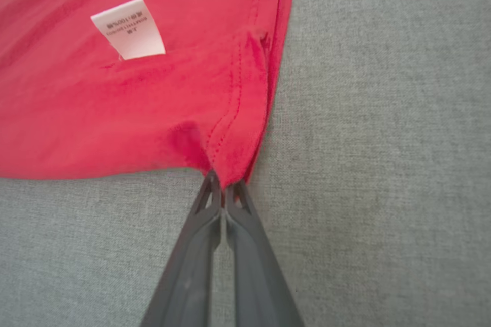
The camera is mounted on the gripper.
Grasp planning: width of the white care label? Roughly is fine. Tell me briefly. 28 mm, roughly.
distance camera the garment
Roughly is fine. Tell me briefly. 149 mm.
